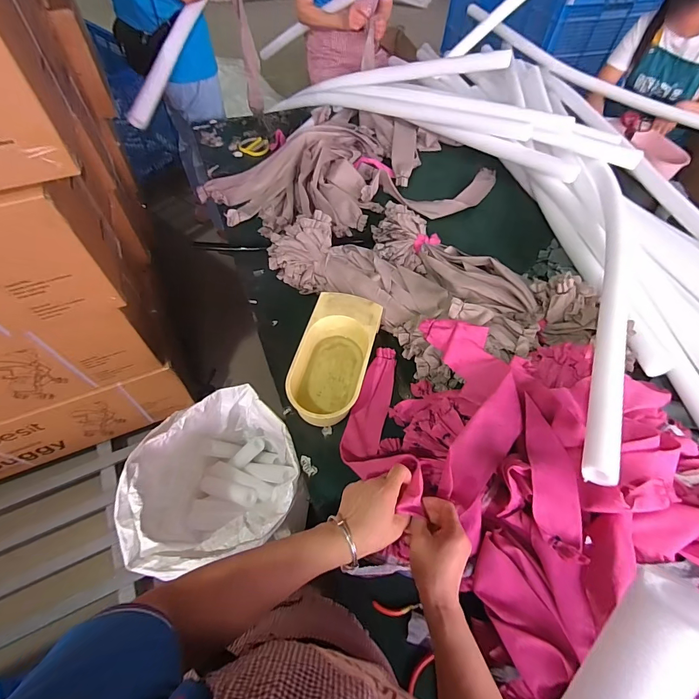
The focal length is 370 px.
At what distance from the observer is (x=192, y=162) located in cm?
145.8

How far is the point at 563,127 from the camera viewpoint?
1.01 meters

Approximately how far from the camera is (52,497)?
3.971 ft

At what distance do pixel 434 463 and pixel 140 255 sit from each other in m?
1.01

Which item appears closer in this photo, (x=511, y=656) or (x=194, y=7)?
(x=511, y=656)

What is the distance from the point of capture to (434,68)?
56.15 inches

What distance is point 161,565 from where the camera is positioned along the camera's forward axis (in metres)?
0.60

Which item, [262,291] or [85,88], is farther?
[85,88]

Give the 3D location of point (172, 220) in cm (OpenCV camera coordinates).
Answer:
(-84.2, -61.6, 177.6)

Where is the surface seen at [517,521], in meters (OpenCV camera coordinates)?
(0.243, 0.248, 0.540)

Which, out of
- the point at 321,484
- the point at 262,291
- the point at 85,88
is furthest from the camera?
the point at 85,88

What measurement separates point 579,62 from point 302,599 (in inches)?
94.10

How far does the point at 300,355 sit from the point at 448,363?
11.60 inches

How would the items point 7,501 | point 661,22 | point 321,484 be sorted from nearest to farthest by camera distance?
point 321,484
point 7,501
point 661,22

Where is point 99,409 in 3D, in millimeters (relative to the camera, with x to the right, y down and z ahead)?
(-702, 169, 1049)

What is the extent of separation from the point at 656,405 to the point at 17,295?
1168 millimetres

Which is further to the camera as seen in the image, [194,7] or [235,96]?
[235,96]

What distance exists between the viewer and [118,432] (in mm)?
1150

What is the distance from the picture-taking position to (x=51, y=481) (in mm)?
1182

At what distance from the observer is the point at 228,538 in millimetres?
642

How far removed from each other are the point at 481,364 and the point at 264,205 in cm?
71.4

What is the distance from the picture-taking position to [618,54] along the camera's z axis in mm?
1471

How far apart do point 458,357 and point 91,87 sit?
127.6cm
